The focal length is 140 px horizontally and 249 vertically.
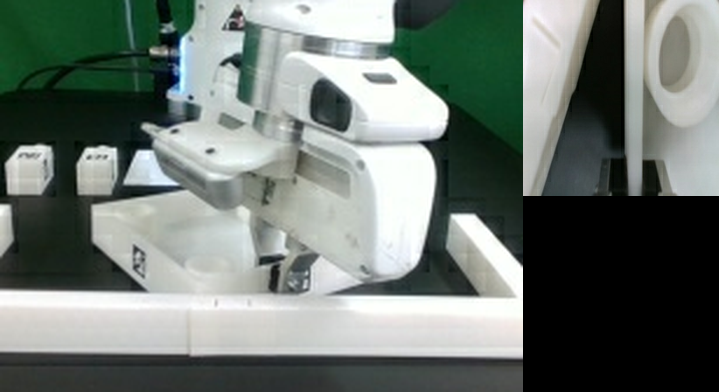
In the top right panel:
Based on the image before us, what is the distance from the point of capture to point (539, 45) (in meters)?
0.06

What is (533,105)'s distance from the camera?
0.212ft

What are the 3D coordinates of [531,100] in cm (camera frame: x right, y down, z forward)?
(-4.2, 0.1, 6.4)

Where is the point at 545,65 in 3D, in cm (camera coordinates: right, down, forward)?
(-3.5, -0.8, 6.3)

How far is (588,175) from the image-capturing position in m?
0.11

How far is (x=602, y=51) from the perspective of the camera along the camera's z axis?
0.322 feet

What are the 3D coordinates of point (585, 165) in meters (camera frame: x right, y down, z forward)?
(-0.029, 0.030, 0.109)

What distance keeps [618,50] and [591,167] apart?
0.184 ft

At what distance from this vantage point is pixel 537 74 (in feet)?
0.21

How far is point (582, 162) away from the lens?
0.11 meters

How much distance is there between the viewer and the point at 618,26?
9.7 cm

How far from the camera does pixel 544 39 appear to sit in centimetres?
6.1

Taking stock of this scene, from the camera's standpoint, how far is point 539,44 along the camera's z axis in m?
0.06
